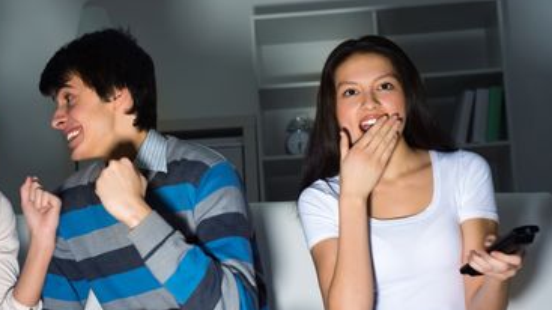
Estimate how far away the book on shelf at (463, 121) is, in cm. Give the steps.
Endpoints: (468, 89), (459, 146)
Physical size ≈ 21.8 cm
Size in the image = √((468 − 459)² + (146 − 89)²) = 58 px
Focal length ≈ 1090 px
Depth = focal length × physical size / size in the image = 1090 × 21.8 / 58 = 409.7 cm
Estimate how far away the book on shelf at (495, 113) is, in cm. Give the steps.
Endpoints: (496, 86), (495, 141)
Physical size ≈ 20.6 cm
Size in the image = √((496 − 495)² + (141 − 86)²) = 55 px
Depth = focal length × physical size / size in the image = 1090 × 20.6 / 55 = 408.3 cm
